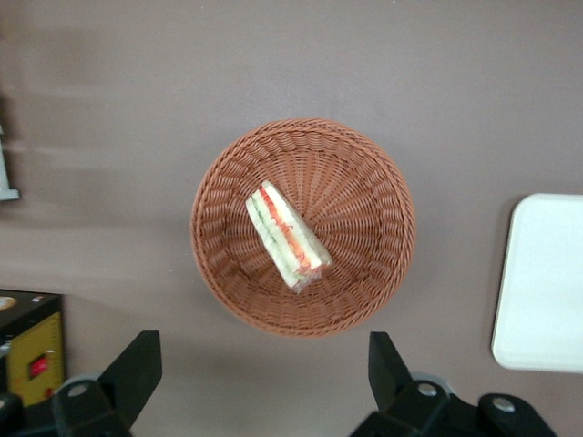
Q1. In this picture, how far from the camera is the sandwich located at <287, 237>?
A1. 41.7 centimetres

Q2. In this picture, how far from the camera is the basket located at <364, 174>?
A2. 48.1 centimetres

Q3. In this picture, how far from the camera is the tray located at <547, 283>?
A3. 51.7 centimetres

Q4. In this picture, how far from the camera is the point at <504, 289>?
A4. 51.9 centimetres

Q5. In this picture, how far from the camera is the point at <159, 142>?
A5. 50.1 centimetres

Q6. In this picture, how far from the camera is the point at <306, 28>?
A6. 47.0 centimetres

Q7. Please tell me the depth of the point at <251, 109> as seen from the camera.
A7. 48.9 centimetres

